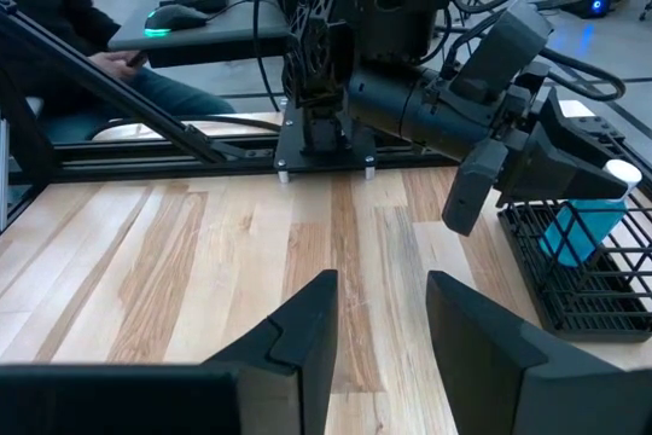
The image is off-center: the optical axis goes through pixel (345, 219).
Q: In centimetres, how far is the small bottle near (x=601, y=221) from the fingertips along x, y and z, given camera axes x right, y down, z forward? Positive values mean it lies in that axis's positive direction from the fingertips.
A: (19.0, -1.6, 19.4)
